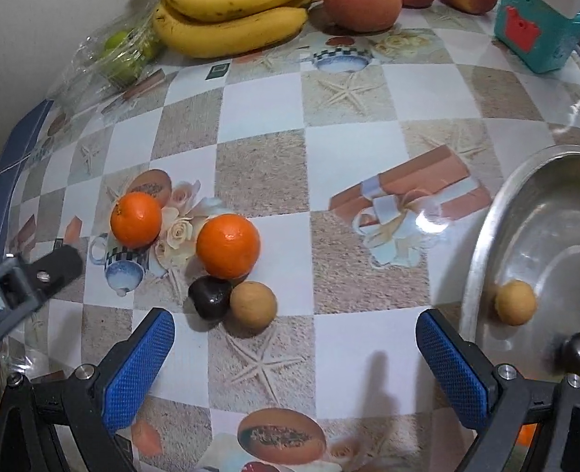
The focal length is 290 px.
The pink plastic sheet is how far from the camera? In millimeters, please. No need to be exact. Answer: There isn't a pink plastic sheet in this view.
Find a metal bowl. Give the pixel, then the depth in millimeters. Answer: [486, 235], 115 mm
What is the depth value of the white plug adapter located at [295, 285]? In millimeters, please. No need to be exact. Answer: This image doesn't seem to have a white plug adapter in it.
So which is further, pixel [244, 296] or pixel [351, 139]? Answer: Looks like pixel [351, 139].
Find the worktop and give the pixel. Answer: [267, 108]
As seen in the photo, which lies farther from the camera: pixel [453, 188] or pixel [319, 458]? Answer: Pixel [453, 188].
